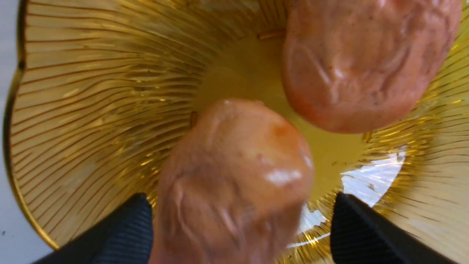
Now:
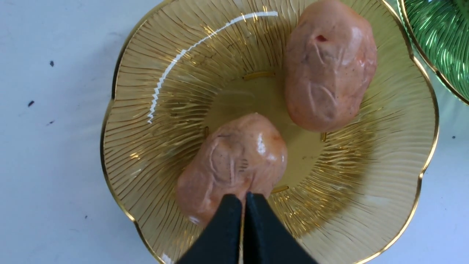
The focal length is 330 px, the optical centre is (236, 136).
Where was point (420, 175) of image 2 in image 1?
out of view
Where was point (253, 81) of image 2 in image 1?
[273, 43]
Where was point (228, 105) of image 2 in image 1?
[231, 79]
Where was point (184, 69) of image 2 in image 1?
[159, 12]
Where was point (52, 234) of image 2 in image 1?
out of view
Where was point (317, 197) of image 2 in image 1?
hidden
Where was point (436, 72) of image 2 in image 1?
out of view
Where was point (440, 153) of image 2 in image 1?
out of view
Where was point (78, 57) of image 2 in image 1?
out of view
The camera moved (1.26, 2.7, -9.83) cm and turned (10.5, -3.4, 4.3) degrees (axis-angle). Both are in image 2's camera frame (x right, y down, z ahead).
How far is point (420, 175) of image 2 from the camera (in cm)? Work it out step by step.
Same point in image 1: out of view, so can't triangulate
Estimated depth ≈ 26.0 cm
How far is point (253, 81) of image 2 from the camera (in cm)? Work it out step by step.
Same point in image 1: (273, 43)
Lens distortion: small
Corrected for the turn = (273, 43) rotated by (-10.5, 3.4, -4.3) degrees = (287, 102)
Disparity in x = 287 - 253 = 34 px
Pixels from centre = 287 - 236 = 51 px
Depth = (focal length * move right - pixels from centre * move ahead) / disparity = (330 * 1.26 - 51 * (-9.83)) / 34 = (415.8 - (-501.33)) / 34 = 917.13 / 34 = 27.0 cm
